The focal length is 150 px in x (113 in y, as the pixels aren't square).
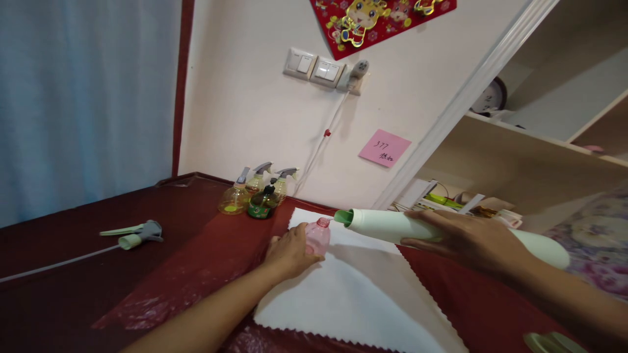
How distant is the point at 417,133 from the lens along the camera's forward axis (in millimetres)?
540

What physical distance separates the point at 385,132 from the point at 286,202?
48.9cm

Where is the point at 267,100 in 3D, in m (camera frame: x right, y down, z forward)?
(-0.138, -0.336, 0.515)

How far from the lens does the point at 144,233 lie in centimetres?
32.0

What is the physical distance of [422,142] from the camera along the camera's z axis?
1.808 ft

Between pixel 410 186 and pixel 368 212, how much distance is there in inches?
19.32

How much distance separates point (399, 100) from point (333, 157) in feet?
1.039

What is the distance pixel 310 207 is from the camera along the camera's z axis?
0.612m

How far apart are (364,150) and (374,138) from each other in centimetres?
6.5

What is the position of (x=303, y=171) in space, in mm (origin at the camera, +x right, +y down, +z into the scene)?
(-22, -24, 609)

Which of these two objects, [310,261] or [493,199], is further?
[493,199]

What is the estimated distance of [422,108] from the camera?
506 millimetres

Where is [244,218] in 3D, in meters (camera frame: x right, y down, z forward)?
(-0.192, 0.169, 0.463)

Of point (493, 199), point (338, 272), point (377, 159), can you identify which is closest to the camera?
point (338, 272)

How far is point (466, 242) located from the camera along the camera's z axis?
0.188 meters

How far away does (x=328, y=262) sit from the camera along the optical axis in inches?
14.71

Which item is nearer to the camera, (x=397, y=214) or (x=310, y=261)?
(x=397, y=214)

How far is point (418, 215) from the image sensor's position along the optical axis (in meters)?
0.232

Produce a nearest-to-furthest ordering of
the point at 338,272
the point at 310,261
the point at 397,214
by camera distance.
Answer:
1. the point at 397,214
2. the point at 310,261
3. the point at 338,272

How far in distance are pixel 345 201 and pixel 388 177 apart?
0.213 meters

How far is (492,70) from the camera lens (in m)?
0.450

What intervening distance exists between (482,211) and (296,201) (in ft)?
3.894
